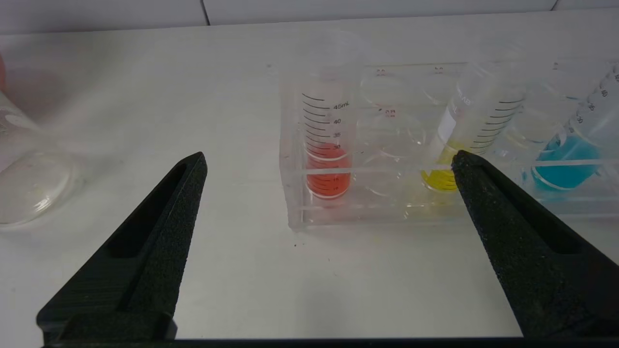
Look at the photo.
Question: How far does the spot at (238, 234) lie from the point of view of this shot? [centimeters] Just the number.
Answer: 22.2

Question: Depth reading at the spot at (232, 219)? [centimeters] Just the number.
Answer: 22.9

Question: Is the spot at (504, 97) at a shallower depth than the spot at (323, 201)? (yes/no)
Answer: Yes.

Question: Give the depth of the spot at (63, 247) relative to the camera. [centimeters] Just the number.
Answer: 22.2

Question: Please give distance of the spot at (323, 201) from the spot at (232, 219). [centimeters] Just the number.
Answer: 6.8

